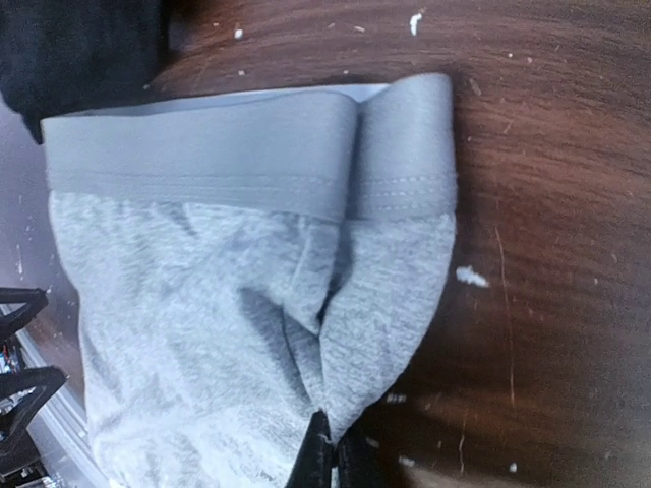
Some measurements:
viewer distance to the spot at pixel (56, 52): 8.8 cm.
distance from the spot at pixel (257, 18) to the spot at pixel (78, 418): 35.2 cm.
closer to viewer the spot at pixel (435, 115) vs the spot at pixel (256, 309): The spot at pixel (435, 115).
more distant of the spot at pixel (257, 18) / the spot at pixel (78, 418): The spot at pixel (78, 418).
the spot at pixel (245, 110) camera distance: 9.8 cm.
